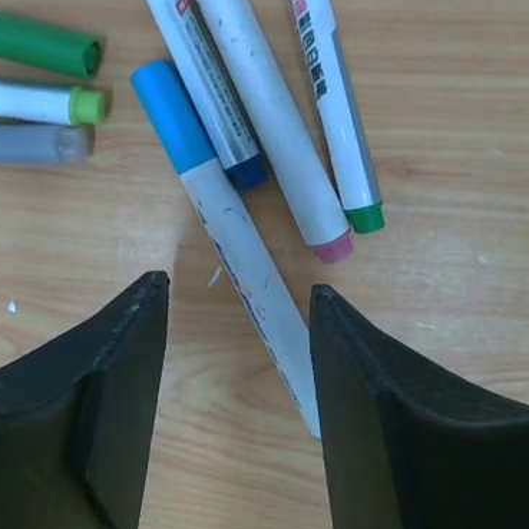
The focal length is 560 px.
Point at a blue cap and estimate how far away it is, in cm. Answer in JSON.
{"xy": [162, 93], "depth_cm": 15.2}
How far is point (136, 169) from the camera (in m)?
0.164
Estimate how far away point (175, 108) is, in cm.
15.2
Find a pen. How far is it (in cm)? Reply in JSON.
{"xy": [238, 244], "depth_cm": 15.5}
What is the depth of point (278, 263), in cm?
16.5
